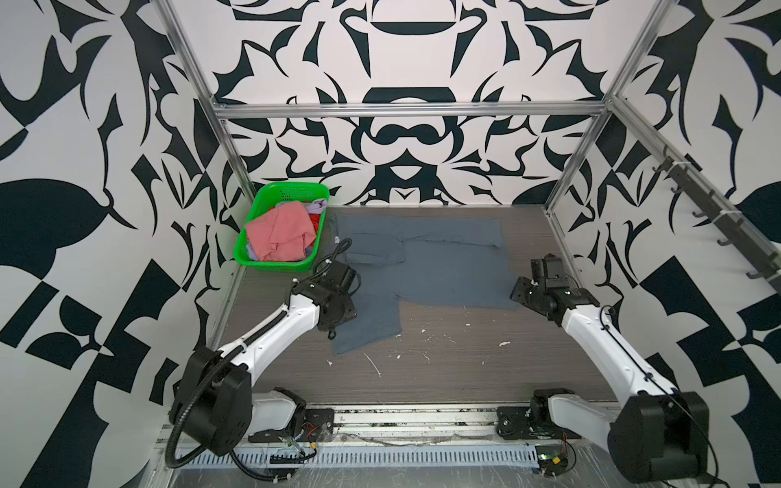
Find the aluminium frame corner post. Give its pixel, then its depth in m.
(558, 194), 1.202 m
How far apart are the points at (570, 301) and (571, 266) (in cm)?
62.0
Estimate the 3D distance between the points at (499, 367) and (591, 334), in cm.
38.0
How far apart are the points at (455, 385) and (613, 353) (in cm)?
43.3
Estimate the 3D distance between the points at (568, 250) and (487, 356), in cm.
57.5
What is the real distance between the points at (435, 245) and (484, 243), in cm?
17.9
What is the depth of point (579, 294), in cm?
59.5
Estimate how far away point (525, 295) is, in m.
0.764
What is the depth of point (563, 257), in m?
1.110
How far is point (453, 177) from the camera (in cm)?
117.8
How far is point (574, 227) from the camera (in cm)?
114.1
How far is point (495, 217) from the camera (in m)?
1.249
